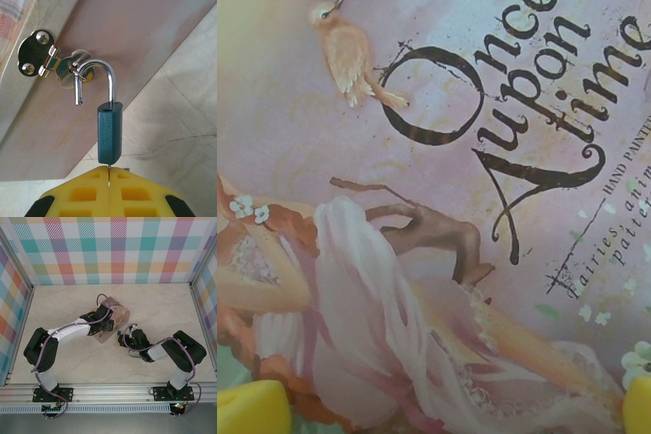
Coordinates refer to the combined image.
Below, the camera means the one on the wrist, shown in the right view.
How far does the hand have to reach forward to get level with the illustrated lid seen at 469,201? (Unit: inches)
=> 1.2 in
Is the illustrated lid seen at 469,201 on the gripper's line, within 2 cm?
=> Nope
